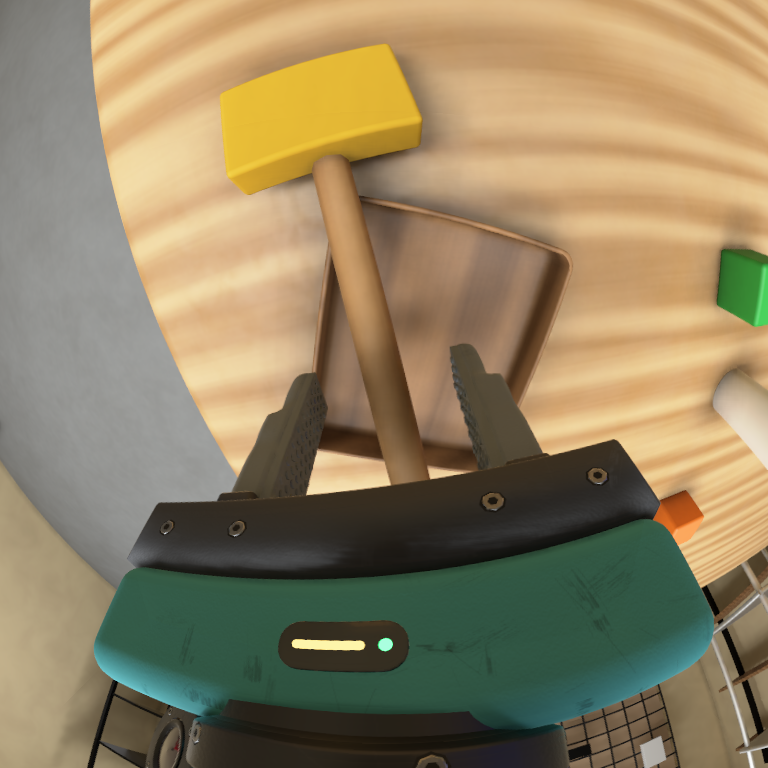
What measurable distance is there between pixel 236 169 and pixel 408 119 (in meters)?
0.077

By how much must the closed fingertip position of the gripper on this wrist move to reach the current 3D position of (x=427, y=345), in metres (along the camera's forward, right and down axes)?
(0.064, 0.027, -0.022)

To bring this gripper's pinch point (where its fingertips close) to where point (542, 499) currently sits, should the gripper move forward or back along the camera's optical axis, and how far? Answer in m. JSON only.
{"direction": "back", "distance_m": 0.099}

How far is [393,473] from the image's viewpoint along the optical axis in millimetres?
145

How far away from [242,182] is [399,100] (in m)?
0.080

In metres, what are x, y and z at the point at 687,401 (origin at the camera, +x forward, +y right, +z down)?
(0.239, 0.286, 0.016)

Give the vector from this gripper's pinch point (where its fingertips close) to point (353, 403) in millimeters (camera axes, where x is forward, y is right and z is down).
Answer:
(87, -22, 16)

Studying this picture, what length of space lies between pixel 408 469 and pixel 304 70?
19.4cm

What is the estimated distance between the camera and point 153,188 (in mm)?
165

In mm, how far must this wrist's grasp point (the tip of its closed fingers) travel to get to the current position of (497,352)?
100

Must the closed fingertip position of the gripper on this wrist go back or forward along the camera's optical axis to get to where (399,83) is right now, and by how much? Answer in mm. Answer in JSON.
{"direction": "back", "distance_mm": 38}

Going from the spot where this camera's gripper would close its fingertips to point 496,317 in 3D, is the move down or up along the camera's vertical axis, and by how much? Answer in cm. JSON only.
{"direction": "up", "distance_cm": 3.9}

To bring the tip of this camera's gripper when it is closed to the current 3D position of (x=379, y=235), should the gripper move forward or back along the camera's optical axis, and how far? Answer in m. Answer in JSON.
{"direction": "forward", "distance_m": 0.031}

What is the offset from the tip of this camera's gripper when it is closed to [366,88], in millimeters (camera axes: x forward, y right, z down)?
(-37, -9, -130)

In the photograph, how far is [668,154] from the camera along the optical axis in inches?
5.57

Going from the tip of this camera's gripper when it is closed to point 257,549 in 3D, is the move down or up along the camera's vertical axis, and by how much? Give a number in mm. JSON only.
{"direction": "down", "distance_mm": 34}

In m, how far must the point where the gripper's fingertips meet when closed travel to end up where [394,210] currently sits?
0.096

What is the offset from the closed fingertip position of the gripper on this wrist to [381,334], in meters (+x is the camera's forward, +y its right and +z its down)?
(-0.014, -0.002, -0.017)

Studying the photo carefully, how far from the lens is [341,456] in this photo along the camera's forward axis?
0.269 m

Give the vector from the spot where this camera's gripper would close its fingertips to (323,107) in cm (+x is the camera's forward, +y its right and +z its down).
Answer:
(-3.5, -2.7, -11.9)
